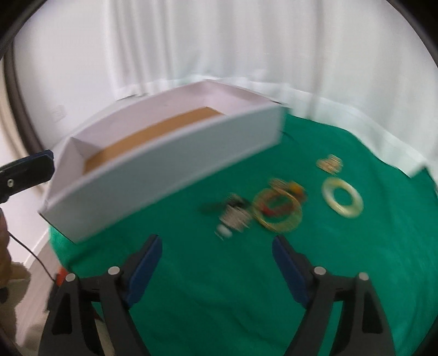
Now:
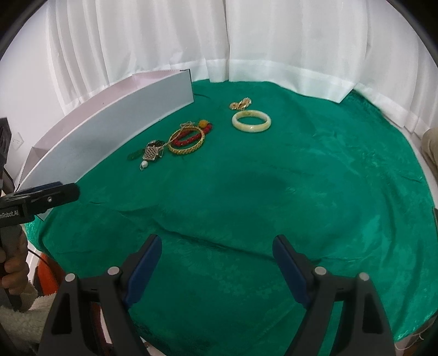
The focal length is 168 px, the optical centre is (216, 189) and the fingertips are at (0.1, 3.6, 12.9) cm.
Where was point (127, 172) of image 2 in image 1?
[199, 234]
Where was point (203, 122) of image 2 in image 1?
[295, 186]
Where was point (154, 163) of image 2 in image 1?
[238, 235]
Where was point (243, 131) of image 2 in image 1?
[336, 213]
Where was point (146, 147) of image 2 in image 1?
[226, 204]
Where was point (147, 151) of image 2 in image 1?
[227, 213]
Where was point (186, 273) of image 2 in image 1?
out of view
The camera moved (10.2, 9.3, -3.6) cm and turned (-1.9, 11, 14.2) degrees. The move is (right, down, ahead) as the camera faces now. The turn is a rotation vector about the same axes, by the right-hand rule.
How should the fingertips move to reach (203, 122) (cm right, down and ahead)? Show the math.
Same point in image 1: (295, 186)
Lens distortion: too large to triangulate
Depth by eye ≈ 31.1 cm
Right of the camera ≈ -2.6 cm
Down from the camera ≈ -13.1 cm
Offset = (right, down, depth) − fingertips = (-2.6, -13.1, 31.1) − (0.1, 3.6, 12.9) = (-2.7, -16.7, 18.2) cm
Between the fingers? no
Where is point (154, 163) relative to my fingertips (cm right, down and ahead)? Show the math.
Same point in image 1: (238, 235)
Lens distortion: small
Corrected for the turn = (238, 235) rotated by (1.9, -11, -14.2) degrees = (216, 226)
Shift in y = 226 − 163 = 63 px
Pixels from centre = 226 − 189 = 37 px
Depth = (focal length × move down − pixels from centre × move ahead) ÷ shift = (168 × 9.3 − 37 × (-3.6)) ÷ 63 = (1562.4 − (-133.2)) ÷ 63 = 1695.6 ÷ 63 = 26.9 cm
Right of the camera ≈ -10.4 cm
Down from the camera ≈ -4.3 cm
Offset = (right, down, depth) − fingertips = (-10.4, -4.3, 26.9) − (0.1, 3.6, 12.9) = (-10.5, -7.9, 14.0) cm
Between the fingers? no
